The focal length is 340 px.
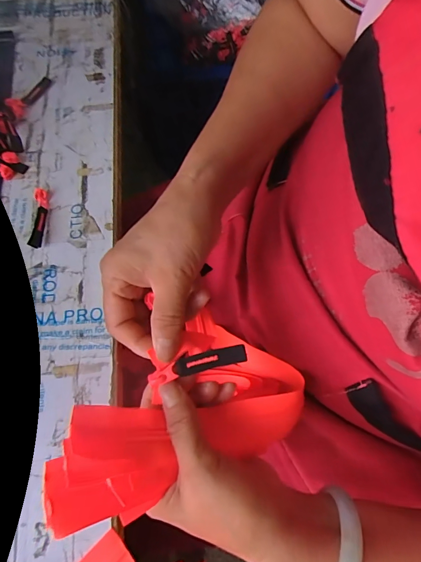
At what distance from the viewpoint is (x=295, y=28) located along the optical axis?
279 millimetres

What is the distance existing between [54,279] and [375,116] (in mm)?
307

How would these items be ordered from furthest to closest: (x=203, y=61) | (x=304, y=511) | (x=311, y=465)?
1. (x=203, y=61)
2. (x=311, y=465)
3. (x=304, y=511)

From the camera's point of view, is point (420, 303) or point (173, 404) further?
point (173, 404)

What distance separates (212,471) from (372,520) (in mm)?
118

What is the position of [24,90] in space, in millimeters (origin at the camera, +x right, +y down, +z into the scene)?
(-232, -237, 423)

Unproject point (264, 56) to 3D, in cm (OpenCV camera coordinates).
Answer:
(4.3, -17.9, 27.0)

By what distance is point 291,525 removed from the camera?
0.202 meters

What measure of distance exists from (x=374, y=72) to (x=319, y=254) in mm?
128

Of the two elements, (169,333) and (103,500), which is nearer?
(103,500)

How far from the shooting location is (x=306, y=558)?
192 mm

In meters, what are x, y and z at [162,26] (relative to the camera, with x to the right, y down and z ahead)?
(-0.099, -0.530, 0.707)

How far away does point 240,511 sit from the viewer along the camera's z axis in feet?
0.607

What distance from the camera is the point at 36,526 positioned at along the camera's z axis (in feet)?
0.887

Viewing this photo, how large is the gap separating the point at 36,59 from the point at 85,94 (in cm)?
9.0

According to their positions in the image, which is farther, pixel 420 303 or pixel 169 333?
pixel 169 333

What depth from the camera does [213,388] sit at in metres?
0.236

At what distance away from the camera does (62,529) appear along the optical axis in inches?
6.69

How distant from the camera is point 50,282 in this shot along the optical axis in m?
0.342

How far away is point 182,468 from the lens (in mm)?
200

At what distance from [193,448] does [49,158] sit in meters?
0.356

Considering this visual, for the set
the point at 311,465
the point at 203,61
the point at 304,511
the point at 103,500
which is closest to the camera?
the point at 103,500

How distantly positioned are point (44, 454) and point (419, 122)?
1.146ft
